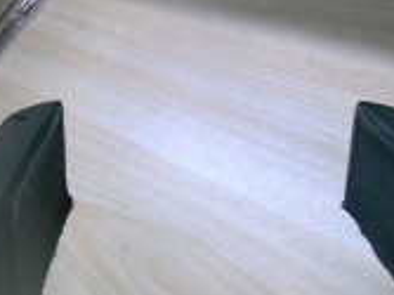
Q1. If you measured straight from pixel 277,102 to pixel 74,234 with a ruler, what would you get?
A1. about 9.2cm

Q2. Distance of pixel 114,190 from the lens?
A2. about 20.1cm

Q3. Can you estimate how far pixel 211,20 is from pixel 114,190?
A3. about 8.3cm

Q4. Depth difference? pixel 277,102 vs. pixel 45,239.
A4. about 9.8cm

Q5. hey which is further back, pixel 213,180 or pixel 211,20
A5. pixel 211,20

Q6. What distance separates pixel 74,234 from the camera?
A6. about 20.0cm

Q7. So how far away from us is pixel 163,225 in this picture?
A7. about 18.5cm

